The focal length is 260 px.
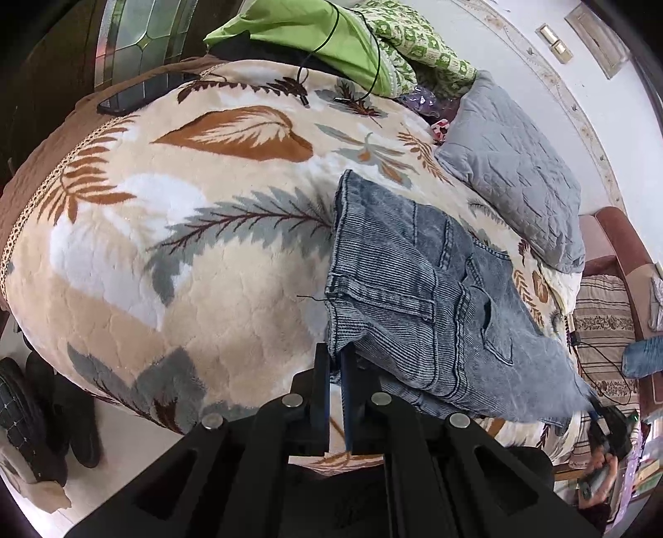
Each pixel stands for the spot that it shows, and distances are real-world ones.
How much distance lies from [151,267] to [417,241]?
0.19m

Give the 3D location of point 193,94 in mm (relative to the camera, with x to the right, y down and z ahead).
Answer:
(-159, -221, 201)

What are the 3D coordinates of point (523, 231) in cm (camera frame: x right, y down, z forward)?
(54.3, -14.8, 55.4)

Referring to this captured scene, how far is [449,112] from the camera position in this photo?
21.72 inches

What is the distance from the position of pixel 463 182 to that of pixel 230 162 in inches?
21.22

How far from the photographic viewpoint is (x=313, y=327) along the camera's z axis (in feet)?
0.55

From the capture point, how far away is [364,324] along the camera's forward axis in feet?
0.41

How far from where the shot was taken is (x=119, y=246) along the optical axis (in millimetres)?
120

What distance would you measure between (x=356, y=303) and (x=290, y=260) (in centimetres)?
6.8

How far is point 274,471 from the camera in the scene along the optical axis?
0.05m

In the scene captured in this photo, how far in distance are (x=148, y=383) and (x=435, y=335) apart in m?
0.18

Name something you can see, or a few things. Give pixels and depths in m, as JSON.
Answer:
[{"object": "faded blue-grey corduroy-ribbed denim pants", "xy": [419, 285], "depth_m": 0.155}]

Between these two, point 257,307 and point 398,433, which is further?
point 257,307

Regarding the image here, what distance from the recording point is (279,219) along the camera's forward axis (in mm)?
188

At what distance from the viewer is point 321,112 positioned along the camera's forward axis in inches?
13.00

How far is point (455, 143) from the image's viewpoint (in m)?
0.47

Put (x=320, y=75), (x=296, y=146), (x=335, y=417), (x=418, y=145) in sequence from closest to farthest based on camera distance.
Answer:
(x=335, y=417) → (x=296, y=146) → (x=320, y=75) → (x=418, y=145)

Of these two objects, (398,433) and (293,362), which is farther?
(293,362)
